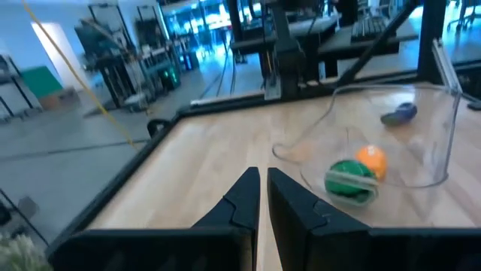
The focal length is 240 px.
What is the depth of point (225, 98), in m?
0.851
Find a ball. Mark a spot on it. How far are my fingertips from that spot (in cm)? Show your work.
Where the fingertips would meet: pixel (265, 180), depth ≈ 11.0 cm
Ball: pixel (370, 155), depth ≈ 36.8 cm
Forward = object depth - fingertip depth = 36.8 - 11.0 = 25.8 cm
Right of the fingertips ≈ 18.4 cm
Down from the fingertips ≈ 0.8 cm
Distance = √(forward² + right² + down²) = √(25.8² + 18.4² + 0.8²) = 31.7 cm
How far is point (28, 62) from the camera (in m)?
4.780
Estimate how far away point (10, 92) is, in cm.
460.9
